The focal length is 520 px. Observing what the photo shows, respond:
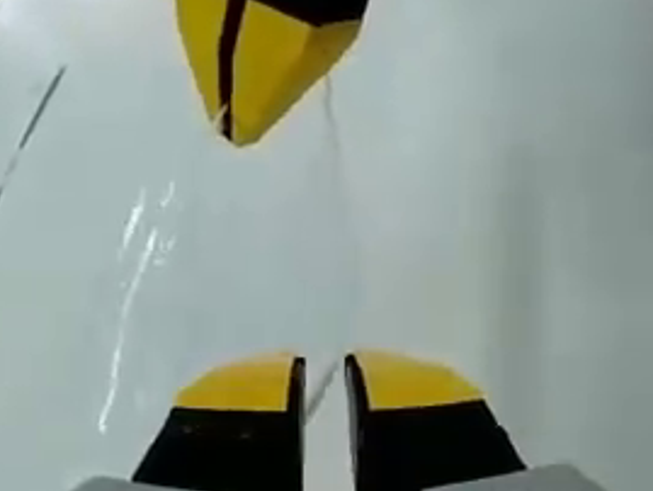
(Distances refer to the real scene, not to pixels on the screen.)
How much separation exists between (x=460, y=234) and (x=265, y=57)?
13.9cm

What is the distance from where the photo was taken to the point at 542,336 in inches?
7.69

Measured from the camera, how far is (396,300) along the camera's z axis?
23.2 cm

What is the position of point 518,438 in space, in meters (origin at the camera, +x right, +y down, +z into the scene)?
(0.074, 0.081, 0.183)

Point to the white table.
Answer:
(498, 139)

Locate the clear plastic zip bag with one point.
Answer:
(146, 261)

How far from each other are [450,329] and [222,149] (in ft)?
0.633

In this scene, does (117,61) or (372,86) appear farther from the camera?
(117,61)

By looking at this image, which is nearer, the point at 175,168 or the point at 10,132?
the point at 175,168

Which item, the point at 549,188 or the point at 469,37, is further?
the point at 469,37

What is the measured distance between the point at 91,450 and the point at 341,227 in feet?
0.656

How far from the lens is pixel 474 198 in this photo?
0.771 feet

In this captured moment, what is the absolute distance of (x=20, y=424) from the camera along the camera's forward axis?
29.9cm

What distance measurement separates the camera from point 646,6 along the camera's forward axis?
0.224 m

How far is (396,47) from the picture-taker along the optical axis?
0.297m

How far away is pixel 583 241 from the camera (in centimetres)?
20.2

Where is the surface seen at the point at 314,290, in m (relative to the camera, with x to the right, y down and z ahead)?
(-0.006, 0.022, 0.253)

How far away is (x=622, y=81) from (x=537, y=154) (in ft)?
0.203

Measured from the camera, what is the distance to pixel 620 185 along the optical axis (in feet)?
0.664
